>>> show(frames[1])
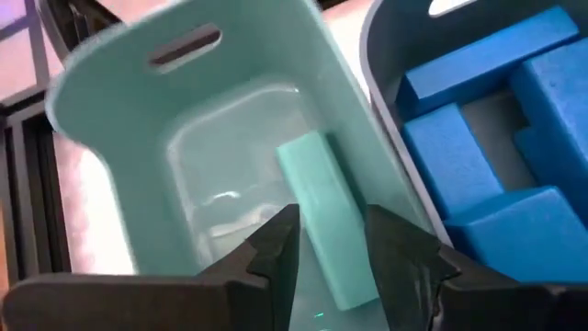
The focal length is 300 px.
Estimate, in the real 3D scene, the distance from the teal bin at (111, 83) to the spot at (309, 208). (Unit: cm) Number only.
10.1

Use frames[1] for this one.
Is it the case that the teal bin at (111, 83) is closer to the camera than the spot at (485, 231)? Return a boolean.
false

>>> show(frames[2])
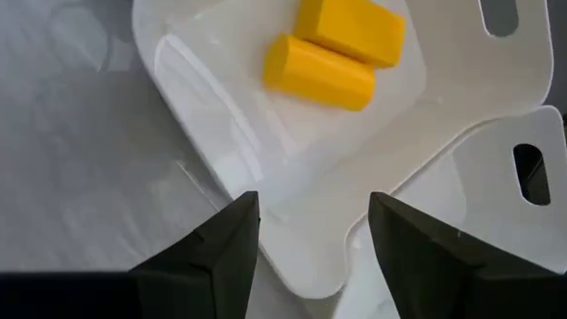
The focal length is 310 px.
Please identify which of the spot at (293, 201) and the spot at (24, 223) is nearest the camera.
spot at (24, 223)

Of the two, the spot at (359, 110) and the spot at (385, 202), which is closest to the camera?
spot at (385, 202)

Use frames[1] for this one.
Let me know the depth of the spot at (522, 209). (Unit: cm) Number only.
10.4

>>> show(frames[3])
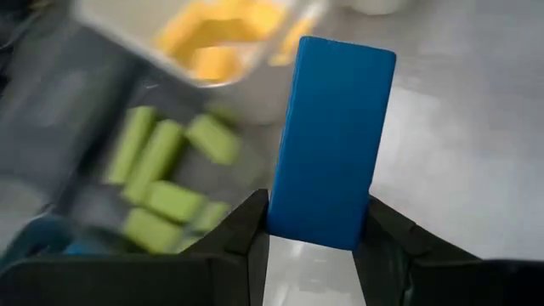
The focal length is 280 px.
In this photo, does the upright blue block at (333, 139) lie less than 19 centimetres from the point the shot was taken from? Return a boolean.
true

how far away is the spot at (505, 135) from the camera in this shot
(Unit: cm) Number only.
17.9

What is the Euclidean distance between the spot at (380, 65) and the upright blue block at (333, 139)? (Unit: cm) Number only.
2.5

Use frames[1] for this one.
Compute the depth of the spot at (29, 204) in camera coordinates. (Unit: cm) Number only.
16.4

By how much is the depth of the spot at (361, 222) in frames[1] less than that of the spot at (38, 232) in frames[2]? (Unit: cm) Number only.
2.9

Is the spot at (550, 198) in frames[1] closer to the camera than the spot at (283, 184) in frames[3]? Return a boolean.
false

